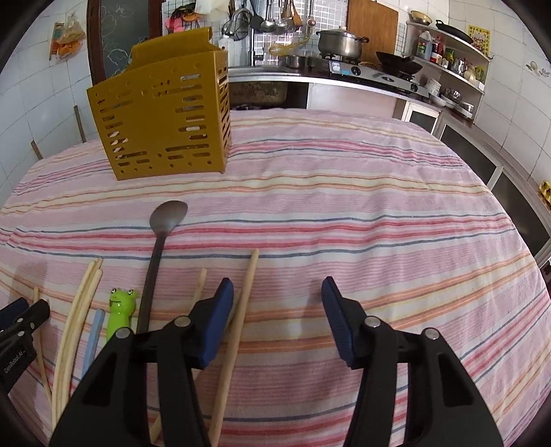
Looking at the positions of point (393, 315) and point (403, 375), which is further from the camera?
point (393, 315)

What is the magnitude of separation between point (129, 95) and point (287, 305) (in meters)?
0.232

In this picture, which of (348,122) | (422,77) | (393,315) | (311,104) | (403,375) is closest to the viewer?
(403,375)

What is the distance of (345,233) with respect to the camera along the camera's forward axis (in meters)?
0.161

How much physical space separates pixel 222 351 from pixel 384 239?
143 millimetres

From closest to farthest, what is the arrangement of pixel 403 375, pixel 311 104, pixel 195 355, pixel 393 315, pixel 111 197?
pixel 195 355
pixel 403 375
pixel 393 315
pixel 111 197
pixel 311 104

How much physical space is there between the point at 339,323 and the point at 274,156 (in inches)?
7.79

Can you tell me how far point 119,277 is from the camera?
12.6 centimetres

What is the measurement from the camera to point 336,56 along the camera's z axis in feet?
2.662

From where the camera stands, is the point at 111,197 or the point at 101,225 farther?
the point at 111,197

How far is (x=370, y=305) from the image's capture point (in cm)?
12.2

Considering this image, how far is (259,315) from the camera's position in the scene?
118mm

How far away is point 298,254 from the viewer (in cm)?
14.8

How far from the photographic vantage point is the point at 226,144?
22.3 cm

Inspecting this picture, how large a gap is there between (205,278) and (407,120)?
4.325ft

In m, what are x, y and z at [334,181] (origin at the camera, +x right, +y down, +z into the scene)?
(0.059, -0.045, 0.205)

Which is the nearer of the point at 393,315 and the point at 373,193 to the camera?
the point at 393,315

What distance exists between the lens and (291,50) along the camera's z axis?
1012mm

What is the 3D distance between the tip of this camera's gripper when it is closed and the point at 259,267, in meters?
0.018

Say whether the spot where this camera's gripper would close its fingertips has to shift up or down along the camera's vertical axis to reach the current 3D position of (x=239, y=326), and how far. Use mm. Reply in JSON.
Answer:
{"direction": "down", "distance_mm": 22}

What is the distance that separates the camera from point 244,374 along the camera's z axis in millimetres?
94

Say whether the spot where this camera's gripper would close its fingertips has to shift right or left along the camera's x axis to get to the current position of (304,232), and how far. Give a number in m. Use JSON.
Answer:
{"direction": "right", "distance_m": 0.020}

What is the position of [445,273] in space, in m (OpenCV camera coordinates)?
(0.142, 0.040, 0.133)

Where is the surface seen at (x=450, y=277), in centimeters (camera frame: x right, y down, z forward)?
(14.6, 4.3, 13.0)

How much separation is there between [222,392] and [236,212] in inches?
5.24

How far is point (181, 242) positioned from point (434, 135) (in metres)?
1.530

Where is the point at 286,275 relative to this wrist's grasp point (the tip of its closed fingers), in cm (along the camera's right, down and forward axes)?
(0.6, -0.4, 0.8)
